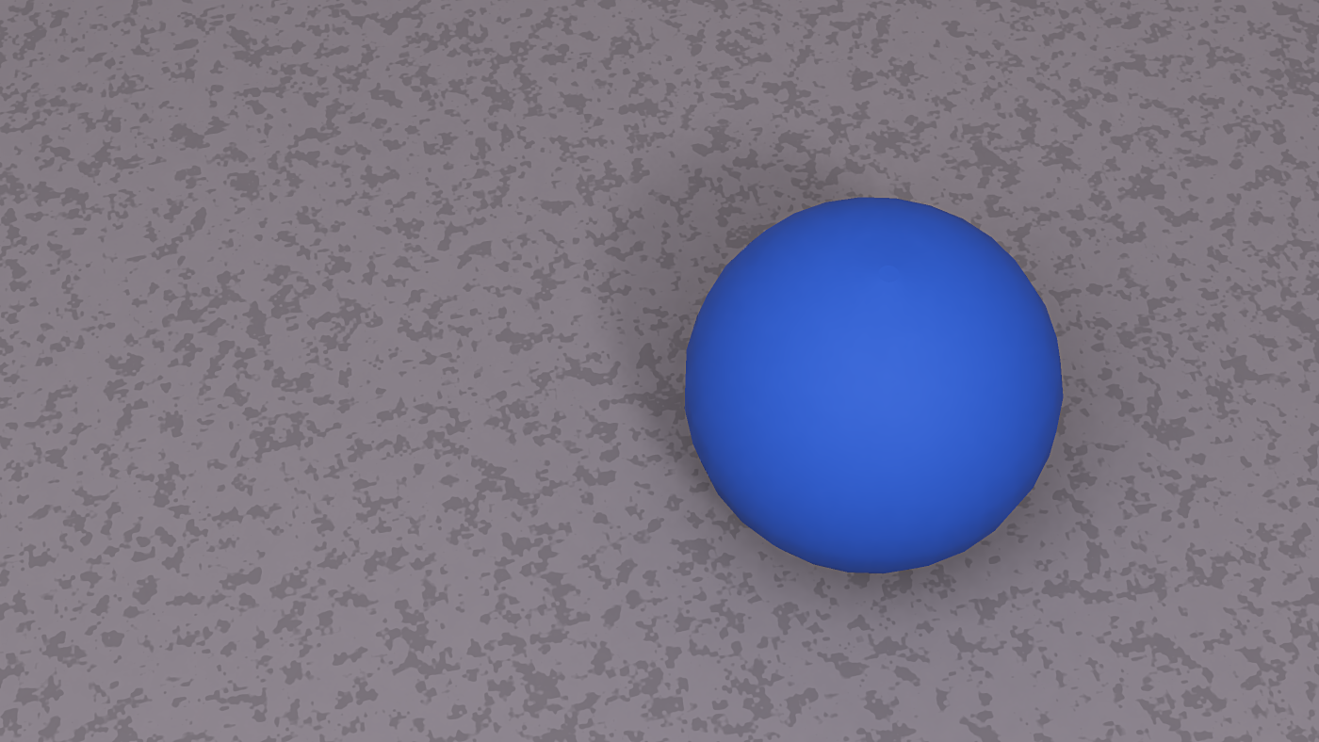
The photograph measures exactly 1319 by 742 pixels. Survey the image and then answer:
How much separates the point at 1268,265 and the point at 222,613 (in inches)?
7.31

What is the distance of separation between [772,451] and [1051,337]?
0.046 metres

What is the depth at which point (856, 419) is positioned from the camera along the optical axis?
31.3cm

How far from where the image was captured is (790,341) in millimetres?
316

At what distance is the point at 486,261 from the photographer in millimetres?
388

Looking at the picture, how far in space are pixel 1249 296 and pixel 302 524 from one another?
164 mm

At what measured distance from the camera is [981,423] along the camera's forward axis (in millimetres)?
316

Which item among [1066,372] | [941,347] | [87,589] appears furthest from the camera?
[1066,372]

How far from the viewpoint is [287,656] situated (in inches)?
13.62

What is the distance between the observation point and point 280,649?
34.7cm

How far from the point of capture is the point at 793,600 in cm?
35.2

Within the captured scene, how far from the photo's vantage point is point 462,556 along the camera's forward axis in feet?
1.168

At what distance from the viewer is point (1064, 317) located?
0.382 metres

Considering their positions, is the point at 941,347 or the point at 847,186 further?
the point at 847,186

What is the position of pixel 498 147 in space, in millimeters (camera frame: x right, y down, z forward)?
(-29, -40, 402)

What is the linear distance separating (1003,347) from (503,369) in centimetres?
9.4

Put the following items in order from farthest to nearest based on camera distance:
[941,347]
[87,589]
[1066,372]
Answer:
[1066,372] > [87,589] > [941,347]

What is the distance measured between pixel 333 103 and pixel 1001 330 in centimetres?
14.6

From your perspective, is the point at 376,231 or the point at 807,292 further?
the point at 376,231

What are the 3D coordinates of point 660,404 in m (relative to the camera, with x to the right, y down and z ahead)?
(0.000, 0.006, 0.372)

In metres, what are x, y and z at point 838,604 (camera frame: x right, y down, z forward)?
(0.028, 0.036, 0.352)

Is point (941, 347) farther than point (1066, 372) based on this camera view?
No

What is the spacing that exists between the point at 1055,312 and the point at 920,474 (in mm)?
78
